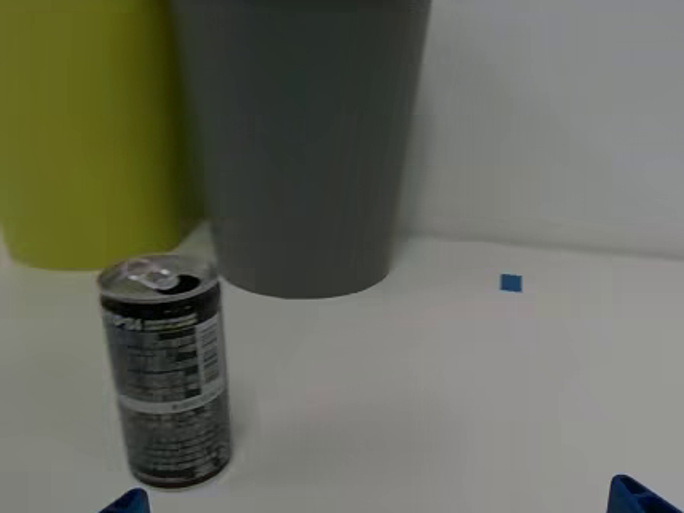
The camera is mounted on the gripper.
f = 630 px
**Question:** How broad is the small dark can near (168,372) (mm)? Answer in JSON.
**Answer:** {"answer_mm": 50}

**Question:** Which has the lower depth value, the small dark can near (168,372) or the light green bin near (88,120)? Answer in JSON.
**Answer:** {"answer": "small dark can"}

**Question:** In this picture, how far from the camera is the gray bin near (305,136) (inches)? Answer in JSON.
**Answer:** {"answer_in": 17.5}

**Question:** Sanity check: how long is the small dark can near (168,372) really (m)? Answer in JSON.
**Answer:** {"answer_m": 0.112}

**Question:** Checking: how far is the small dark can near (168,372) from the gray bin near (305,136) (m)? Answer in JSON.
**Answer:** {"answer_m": 0.235}

